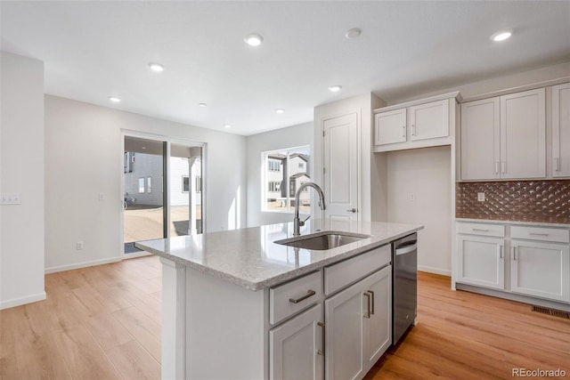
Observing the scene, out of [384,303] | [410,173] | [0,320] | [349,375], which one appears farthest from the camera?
[410,173]

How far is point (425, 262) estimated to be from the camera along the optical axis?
3756 mm

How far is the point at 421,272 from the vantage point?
147 inches

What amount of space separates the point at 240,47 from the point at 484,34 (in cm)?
216

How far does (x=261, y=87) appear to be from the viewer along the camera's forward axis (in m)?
3.49

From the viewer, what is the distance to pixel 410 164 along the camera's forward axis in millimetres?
3846

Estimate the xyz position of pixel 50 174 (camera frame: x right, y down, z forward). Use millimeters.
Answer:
(-3344, -216, 3783)

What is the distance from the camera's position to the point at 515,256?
2760 mm

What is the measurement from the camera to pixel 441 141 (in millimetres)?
3199

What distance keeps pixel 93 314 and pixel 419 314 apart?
3077 mm

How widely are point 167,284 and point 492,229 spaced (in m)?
3.23

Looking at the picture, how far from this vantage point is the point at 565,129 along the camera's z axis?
264 cm

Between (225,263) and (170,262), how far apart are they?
36cm

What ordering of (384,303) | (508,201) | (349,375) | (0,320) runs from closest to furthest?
(349,375) < (384,303) < (0,320) < (508,201)

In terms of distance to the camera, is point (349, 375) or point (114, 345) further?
point (114, 345)

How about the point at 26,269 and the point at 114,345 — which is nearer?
the point at 114,345

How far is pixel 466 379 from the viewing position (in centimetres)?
165

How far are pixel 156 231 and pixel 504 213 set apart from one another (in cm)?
545

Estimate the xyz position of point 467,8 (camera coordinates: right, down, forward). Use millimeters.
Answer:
(1359, -1356, 1981)

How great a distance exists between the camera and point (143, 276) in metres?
3.65

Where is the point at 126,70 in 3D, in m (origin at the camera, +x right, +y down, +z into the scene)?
(-1.80, -1.35, 3.01)

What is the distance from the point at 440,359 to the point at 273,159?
15.9 ft

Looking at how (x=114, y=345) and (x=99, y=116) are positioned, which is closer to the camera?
(x=114, y=345)
